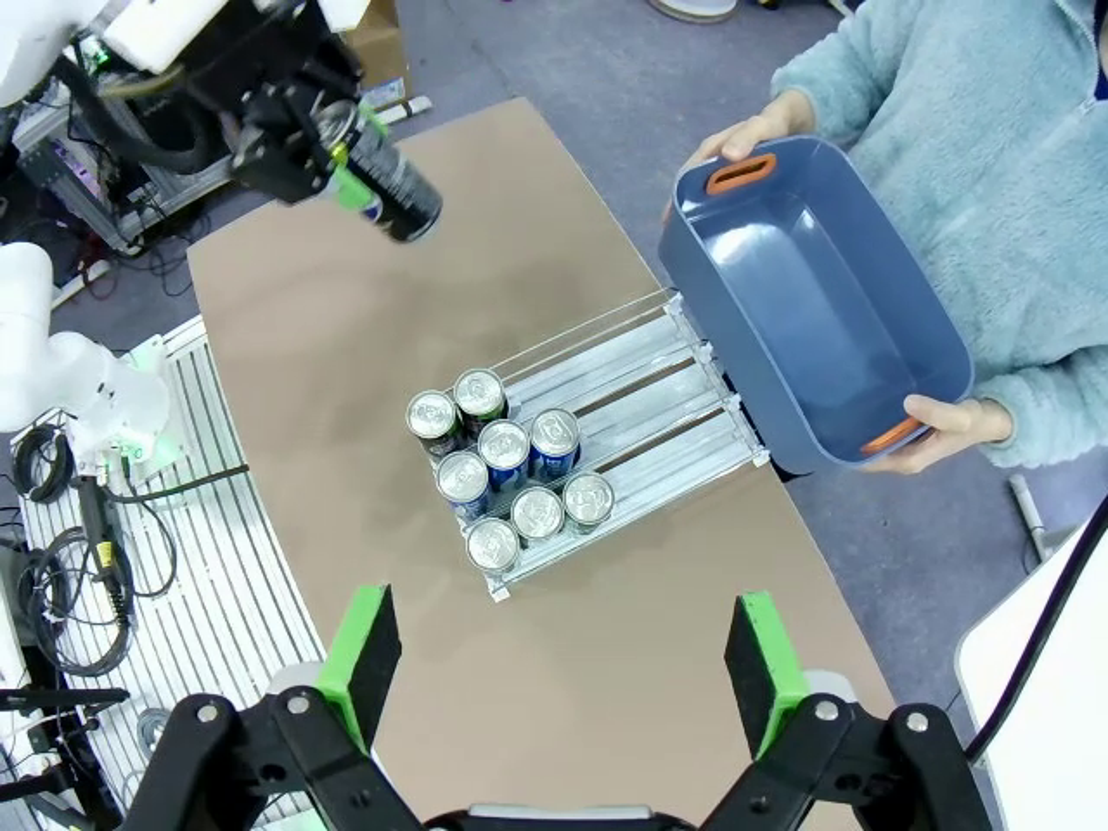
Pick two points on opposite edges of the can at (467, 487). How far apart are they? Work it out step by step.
True size ≈ 5.0 cm
Edge pixels: (438, 487), (489, 487)
Apparent size = 489 − 438 = 51 px
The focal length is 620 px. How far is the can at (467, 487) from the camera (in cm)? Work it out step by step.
Distance from the camera = focal length × true size ÷ apparent size = 620 × 5.0 ÷ 51 = 60.8 cm
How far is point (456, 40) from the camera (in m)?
2.058
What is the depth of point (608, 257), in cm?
83.5
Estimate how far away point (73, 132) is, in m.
1.326
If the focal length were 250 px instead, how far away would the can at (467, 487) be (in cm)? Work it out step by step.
Distance from the camera = focal length × true size ÷ apparent size = 250 × 5.0 ÷ 51 = 24.5 cm
